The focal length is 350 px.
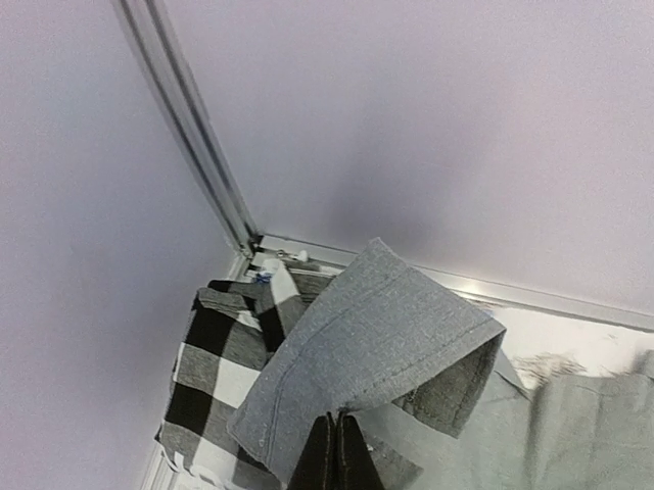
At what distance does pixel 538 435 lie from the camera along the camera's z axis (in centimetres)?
29.6

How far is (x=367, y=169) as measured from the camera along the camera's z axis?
1.064 feet

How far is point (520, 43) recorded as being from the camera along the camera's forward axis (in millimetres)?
175

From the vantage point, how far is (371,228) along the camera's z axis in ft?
1.314

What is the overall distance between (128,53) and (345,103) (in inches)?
7.98

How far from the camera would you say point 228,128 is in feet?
1.094

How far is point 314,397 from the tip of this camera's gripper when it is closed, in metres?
0.017

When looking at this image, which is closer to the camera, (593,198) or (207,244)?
(593,198)

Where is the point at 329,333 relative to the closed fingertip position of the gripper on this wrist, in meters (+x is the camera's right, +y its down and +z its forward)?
(-0.002, -0.025, 0.025)

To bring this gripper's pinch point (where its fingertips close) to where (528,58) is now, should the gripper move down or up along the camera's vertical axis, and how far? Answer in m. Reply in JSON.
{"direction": "up", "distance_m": 0.183}

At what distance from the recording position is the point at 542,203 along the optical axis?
0.280m

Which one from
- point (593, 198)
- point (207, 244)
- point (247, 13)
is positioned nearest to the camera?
point (247, 13)

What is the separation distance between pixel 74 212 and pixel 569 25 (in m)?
0.386

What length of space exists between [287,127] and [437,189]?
0.154 meters

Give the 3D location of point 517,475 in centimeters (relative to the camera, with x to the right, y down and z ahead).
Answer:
(18.0, 21.9, 25.6)

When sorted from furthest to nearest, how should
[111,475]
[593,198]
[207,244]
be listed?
[207,244], [111,475], [593,198]

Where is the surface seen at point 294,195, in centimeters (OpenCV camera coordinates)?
(-4.5, -6.6, 39.7)

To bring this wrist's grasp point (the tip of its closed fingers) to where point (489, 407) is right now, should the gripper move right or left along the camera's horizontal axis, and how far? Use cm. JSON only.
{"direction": "right", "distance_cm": 13.2}

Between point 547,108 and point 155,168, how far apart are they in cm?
35.6

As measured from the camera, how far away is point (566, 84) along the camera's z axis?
18.3 centimetres

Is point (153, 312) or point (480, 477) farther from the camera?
point (153, 312)

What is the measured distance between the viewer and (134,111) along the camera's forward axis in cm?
26.5

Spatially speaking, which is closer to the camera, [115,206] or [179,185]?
[115,206]

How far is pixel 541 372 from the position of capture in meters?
0.334

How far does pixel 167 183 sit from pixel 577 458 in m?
0.549

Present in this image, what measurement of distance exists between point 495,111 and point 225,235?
0.370 meters

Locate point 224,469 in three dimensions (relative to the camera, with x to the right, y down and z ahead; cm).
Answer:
(-8.3, 16.5, 21.8)
